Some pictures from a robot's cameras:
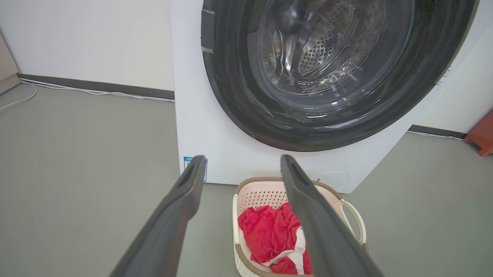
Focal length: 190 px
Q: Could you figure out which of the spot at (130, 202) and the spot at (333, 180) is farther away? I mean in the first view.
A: The spot at (333, 180)
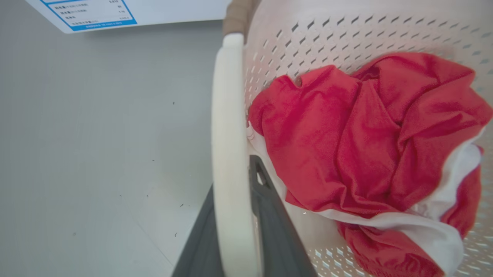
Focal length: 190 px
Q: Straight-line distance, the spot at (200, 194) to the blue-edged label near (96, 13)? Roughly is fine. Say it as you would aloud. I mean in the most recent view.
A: Eight inches
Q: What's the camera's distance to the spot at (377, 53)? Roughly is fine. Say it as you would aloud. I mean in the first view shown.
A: Seventeen inches
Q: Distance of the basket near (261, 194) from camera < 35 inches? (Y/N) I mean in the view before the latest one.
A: Y
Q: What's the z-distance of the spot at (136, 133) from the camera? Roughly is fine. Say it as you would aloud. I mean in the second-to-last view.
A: Twenty-eight inches
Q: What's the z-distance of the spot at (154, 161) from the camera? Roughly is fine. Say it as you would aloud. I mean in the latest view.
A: Eight inches
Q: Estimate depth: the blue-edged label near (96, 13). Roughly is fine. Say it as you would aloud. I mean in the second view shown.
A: Seven inches
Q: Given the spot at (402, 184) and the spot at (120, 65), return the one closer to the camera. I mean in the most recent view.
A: The spot at (402, 184)
